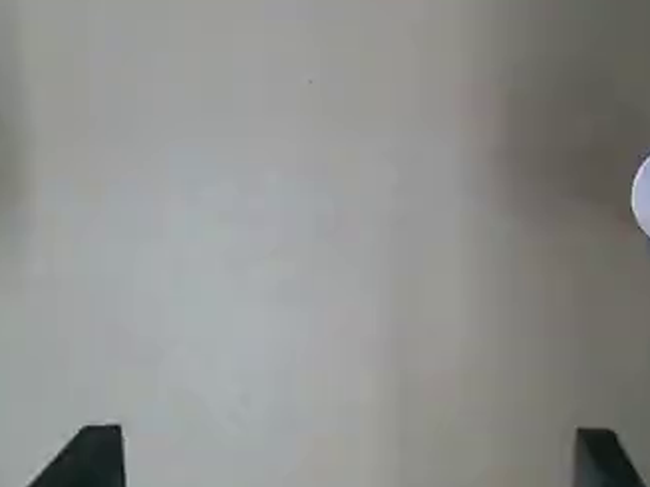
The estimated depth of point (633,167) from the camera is 21.9 in.
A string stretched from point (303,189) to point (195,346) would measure 5.9 in.
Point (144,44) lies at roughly 22.4 in from the camera.
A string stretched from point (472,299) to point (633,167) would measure 6.2 in.
